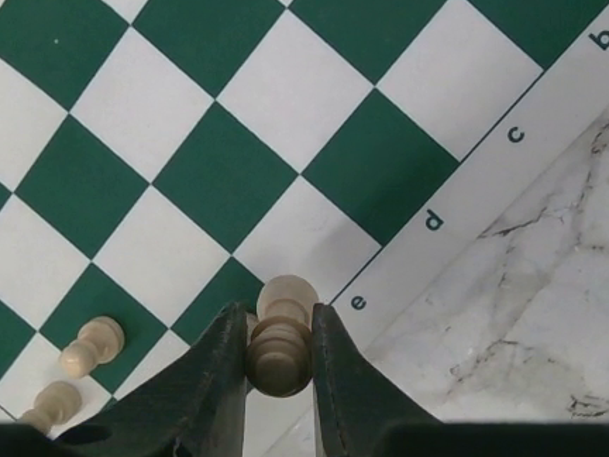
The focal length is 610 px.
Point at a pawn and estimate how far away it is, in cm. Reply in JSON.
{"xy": [95, 349], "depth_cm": 20.7}
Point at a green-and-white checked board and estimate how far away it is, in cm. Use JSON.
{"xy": [86, 105], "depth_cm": 20.7}
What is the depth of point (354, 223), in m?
0.204
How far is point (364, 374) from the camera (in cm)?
9.8
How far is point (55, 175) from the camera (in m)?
0.214
